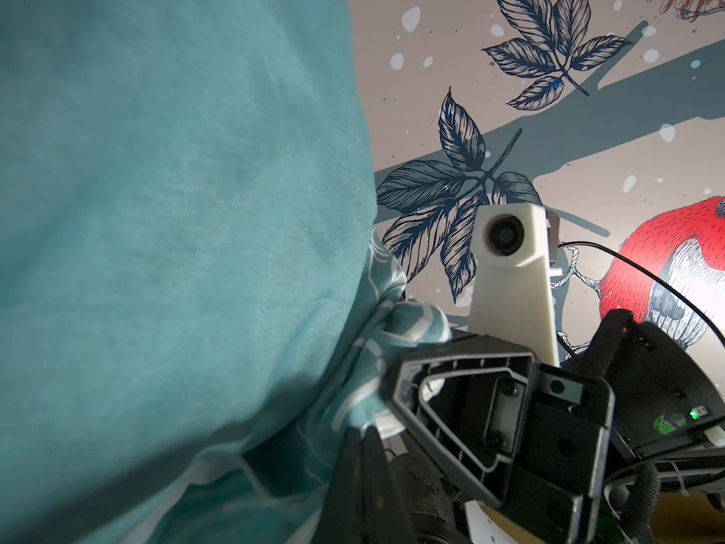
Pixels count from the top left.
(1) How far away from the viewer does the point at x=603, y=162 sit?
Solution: From the lens, the point at x=603, y=162 is about 475 mm away.
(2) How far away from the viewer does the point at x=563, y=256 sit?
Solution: From the lens, the point at x=563, y=256 is about 514 mm away.
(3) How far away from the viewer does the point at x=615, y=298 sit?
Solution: From the lens, the point at x=615, y=298 is about 508 mm away.
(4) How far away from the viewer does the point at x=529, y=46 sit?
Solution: From the lens, the point at x=529, y=46 is about 470 mm away.
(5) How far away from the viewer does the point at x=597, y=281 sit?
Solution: From the lens, the point at x=597, y=281 is about 509 mm away.
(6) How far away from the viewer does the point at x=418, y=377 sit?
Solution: From the lens, the point at x=418, y=377 is about 114 mm away.
